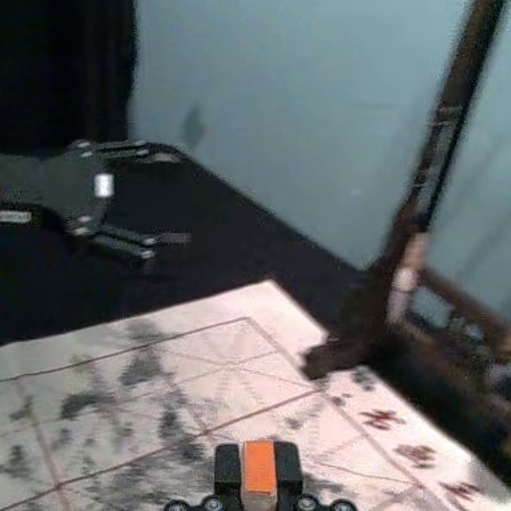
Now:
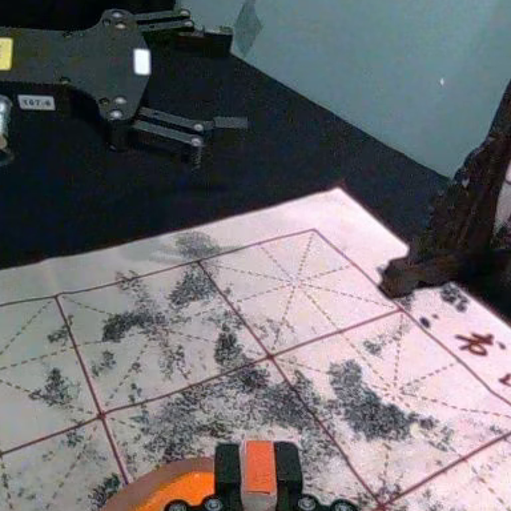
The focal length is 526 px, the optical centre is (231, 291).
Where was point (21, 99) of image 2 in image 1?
[0, 213]
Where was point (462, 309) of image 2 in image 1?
[368, 389]
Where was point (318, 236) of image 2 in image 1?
[250, 323]
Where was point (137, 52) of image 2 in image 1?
[99, 177]
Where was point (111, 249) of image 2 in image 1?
[67, 334]
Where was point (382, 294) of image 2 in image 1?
[303, 376]
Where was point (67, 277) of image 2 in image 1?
[27, 360]
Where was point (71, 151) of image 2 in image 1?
[31, 240]
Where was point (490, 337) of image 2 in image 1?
[390, 413]
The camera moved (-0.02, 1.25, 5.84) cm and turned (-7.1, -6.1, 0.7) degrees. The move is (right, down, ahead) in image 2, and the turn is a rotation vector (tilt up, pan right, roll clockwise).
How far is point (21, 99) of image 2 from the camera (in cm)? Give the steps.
Match in image 1: (0, 213)
Lens distortion: small
With the camera's turn undone = (0, 213) rotated by (7.1, 6.1, -0.7) degrees = (58, 152)
Shift in y = 152 - 99 = 53 px
Pixels from centre = 152 - 291 = -139 px
Depth = (focal length · move down - pixels from centre · move ahead) / shift = (526 · 1.25 - (-139) · 5.84) / 53 = (657.5 - (-811.76)) / 53 = 1469.26 / 53 = 27.7 cm
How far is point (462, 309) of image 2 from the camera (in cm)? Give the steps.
Match in image 1: (368, 389)
Lens distortion: small
With the camera's turn undone = (368, 389) rotated by (7.1, 6.1, -0.7) degrees = (428, 323)
Shift in x = 428 - 462 = -34 px
Pixels from centre = 428 - 231 = 197 px
Depth = (focal length · move right - pixels from centre · move ahead) / shift = (526 · (-0.02) - 197 · 5.84) / (-34) = (-10.52 - 1150.48) / (-34) = -1161 / (-34) = 34.1 cm
